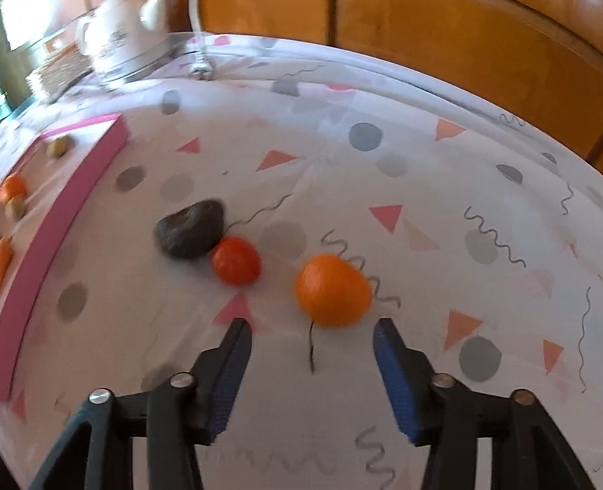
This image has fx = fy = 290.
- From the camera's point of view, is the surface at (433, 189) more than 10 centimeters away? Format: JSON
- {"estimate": true}
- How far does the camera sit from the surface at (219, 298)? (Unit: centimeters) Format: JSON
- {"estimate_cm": 17.1}
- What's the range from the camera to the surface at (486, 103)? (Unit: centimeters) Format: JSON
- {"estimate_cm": 26.6}
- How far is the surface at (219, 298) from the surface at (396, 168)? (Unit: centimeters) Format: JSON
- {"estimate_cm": 17.5}
